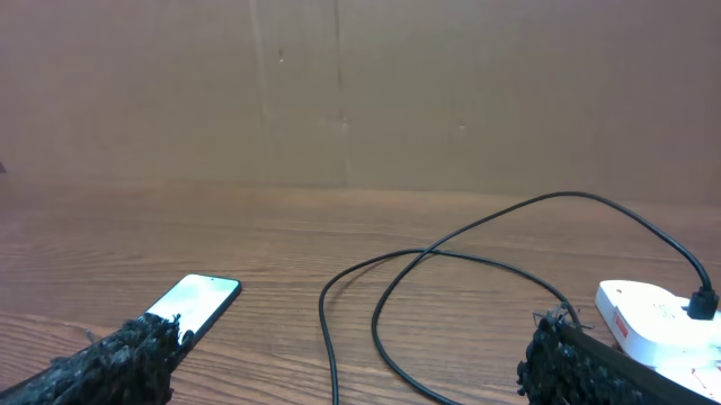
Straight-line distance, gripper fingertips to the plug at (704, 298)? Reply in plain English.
The plug at (704, 298) is located 0.294 metres from the end effector's fingertips.
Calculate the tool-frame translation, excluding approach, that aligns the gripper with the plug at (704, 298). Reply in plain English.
Aligning the claw with the plug at (704, 298) in the gripper's frame takes 0.243 metres to the right and 0.097 metres down.
